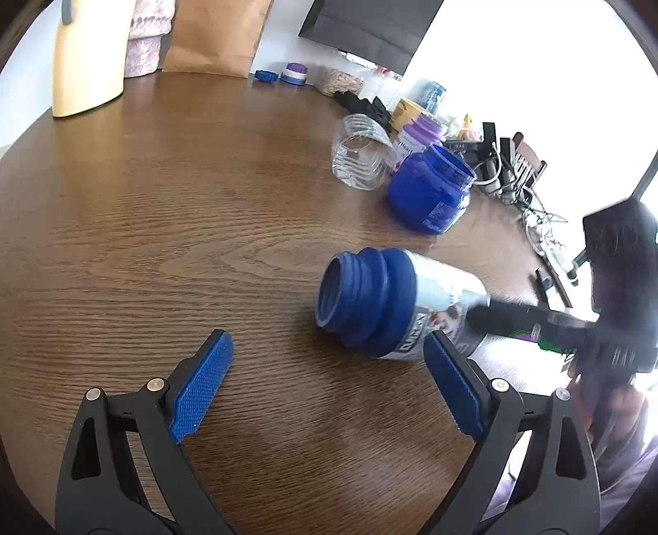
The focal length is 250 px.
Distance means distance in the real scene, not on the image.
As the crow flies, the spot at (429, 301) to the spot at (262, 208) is 145 millimetres.
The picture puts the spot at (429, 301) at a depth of 111 millimetres.
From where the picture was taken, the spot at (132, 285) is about 118 millimetres away.
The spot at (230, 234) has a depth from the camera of 170 millimetres.
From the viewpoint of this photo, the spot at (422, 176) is 225 millimetres away.
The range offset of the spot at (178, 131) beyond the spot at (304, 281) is 53 millimetres.
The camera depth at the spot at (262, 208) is 197 millimetres.
